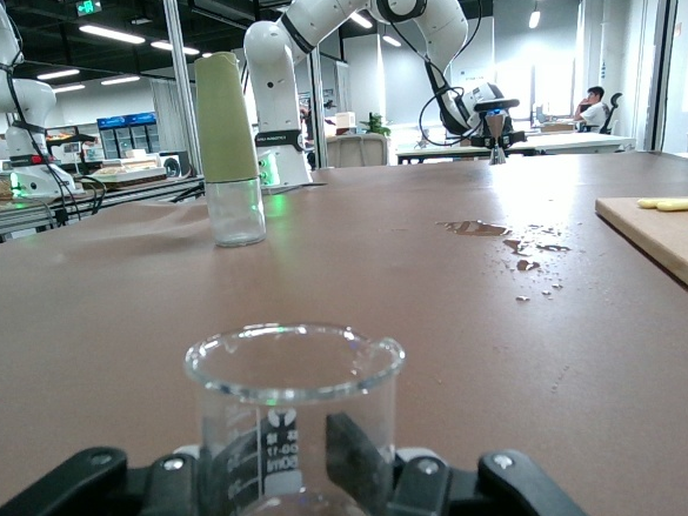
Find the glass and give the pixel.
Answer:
[294, 403]

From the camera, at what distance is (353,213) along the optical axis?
0.763 m

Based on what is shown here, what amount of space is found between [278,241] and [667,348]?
44.5 centimetres

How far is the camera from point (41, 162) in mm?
1517

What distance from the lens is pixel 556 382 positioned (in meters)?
0.227

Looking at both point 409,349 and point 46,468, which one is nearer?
point 46,468

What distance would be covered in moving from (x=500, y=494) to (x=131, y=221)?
85.6 centimetres

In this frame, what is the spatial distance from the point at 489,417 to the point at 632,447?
5.5 cm

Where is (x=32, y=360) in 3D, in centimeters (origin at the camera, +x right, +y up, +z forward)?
(-20.6, -6.8, 29.9)

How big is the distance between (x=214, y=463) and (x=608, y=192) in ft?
2.773

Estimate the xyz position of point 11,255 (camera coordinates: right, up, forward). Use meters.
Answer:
(-0.465, 0.003, 0.631)

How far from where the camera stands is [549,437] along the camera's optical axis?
0.615ft

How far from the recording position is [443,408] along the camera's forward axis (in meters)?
0.213

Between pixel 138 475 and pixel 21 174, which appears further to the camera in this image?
pixel 21 174

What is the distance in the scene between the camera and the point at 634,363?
237mm

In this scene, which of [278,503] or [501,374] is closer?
[278,503]

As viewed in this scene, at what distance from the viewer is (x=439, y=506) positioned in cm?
9.6

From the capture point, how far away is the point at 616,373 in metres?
0.231
